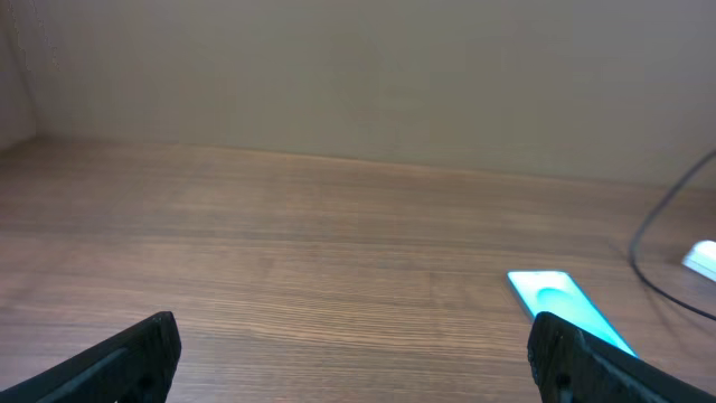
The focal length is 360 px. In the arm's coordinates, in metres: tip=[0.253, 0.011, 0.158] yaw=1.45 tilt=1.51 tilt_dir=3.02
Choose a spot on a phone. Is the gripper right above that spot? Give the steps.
Phone: at (548, 290)
Where the gripper would land: below the image
Error right in the image ≈ 0.208 m
Error up in the image ≈ 0.208 m
Image right, in the arm's axes = (cos(yaw), sin(yaw)) = (cos(1.45), sin(1.45)) = (0.121, 0.993)
Image up, in the arm's axes = (-sin(yaw), cos(yaw)) = (-0.993, 0.121)
Move = error right × image right + error up × image up = 0.208 × (0.121, 0.993) + 0.208 × (-0.993, 0.121) = (-0.181, 0.232) m
Target = tip + move = (0.253, 0.011) + (-0.181, 0.232) = (0.072, 0.243) m
Distance to move = √((-0.181)² + 0.232²) = 0.294 m
Lined up (within 0.02 m)? 0.294 ≥ 0.02, so no
